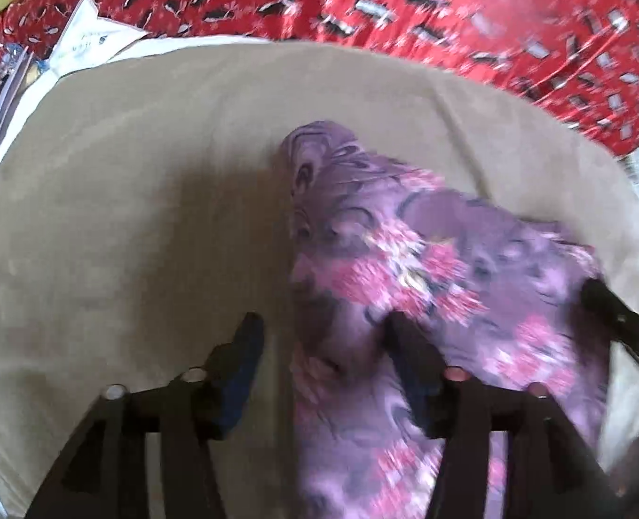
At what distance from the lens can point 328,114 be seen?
0.189m

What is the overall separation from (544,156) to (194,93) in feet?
1.056

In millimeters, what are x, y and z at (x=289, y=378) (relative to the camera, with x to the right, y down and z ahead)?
(-14, 57, 131)

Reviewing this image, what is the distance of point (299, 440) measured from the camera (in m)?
0.086

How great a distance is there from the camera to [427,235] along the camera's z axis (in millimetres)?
104

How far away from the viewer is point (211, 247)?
0.148m

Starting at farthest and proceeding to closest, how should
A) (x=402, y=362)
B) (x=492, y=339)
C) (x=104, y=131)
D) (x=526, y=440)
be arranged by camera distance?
1. (x=104, y=131)
2. (x=492, y=339)
3. (x=402, y=362)
4. (x=526, y=440)

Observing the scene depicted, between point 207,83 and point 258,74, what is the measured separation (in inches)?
1.68

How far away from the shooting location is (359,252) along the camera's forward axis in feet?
0.319

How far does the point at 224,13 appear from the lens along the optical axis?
0.260 metres

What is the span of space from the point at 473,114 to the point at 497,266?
0.185 metres

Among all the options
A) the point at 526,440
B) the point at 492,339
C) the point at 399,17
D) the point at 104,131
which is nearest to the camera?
the point at 526,440

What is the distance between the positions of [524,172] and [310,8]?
0.301 m

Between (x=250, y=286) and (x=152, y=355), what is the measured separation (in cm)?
6.5

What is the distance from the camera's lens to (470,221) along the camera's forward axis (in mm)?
109

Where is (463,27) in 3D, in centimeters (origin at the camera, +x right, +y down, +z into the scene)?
(17.4, -27.8, 23.4)

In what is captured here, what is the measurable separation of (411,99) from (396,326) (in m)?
0.202

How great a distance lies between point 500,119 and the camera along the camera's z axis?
0.220 m

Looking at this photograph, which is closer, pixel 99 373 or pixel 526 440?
pixel 526 440

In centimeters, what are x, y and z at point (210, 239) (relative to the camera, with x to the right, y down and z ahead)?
(-5.9, -1.0, 15.0)

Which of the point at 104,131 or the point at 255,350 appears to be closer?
the point at 255,350

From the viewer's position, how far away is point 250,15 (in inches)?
10.40

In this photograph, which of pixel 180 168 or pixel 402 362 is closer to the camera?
pixel 402 362
